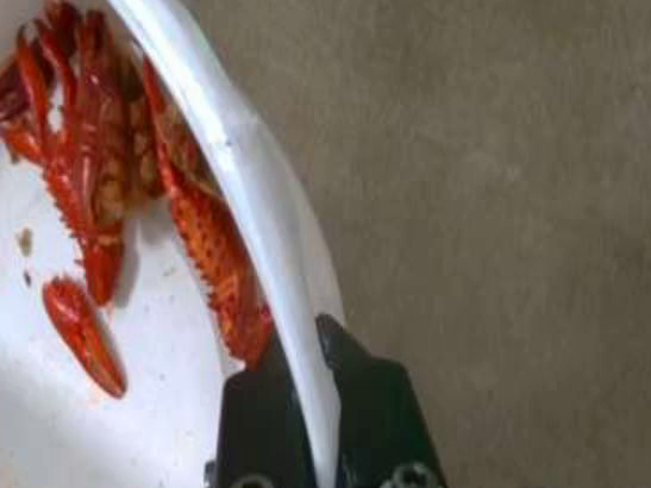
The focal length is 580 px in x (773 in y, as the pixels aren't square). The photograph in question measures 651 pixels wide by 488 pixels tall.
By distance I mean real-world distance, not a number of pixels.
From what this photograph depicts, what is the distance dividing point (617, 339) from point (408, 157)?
0.315 meters

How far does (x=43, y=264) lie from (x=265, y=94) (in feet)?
2.366

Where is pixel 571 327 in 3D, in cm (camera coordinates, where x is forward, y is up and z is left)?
(77.2, -8.2, -30.9)

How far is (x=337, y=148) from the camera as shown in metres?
0.873

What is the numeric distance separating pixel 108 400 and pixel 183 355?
0.113ft

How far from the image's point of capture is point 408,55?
32.52 inches

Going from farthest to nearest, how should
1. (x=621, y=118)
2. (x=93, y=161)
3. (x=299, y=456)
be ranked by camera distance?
(x=621, y=118)
(x=93, y=161)
(x=299, y=456)

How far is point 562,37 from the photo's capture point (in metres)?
0.762

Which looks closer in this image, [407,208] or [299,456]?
[299,456]

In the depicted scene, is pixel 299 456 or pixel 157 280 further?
pixel 157 280

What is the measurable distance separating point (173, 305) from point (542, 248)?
685mm

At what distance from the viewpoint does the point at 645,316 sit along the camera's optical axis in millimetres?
762

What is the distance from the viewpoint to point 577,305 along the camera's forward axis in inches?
30.22

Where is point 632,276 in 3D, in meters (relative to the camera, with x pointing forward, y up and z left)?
(0.776, -0.033, -0.382)

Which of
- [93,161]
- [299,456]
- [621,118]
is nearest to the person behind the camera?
[299,456]

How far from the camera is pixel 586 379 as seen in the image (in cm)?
77.5

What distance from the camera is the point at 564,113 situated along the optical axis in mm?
775

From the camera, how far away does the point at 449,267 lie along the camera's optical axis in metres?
0.836

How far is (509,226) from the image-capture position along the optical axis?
31.81 inches

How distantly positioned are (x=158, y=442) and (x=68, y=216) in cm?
6.6

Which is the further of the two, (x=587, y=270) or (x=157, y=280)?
(x=587, y=270)

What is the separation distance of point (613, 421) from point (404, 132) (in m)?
0.387

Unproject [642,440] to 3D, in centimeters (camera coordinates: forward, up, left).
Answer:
(74.7, -18.3, -38.5)
